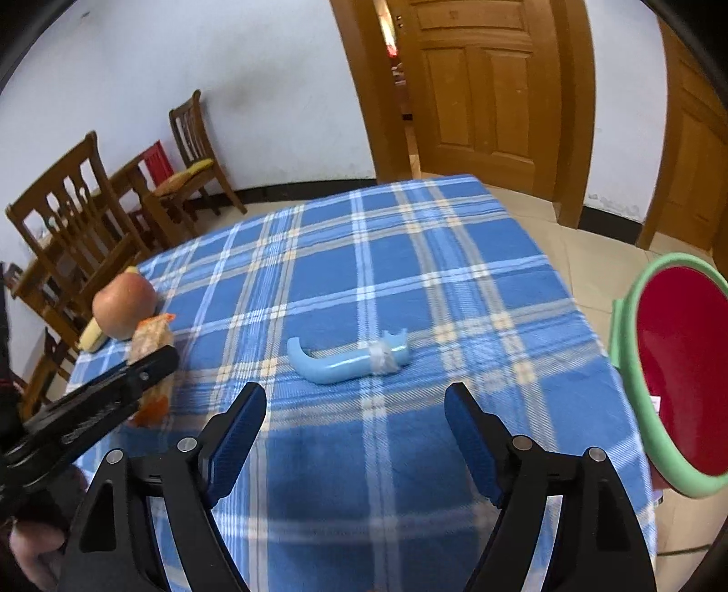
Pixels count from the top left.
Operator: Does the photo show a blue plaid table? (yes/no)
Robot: yes
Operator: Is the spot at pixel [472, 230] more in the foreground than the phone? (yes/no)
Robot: I don't see a phone.
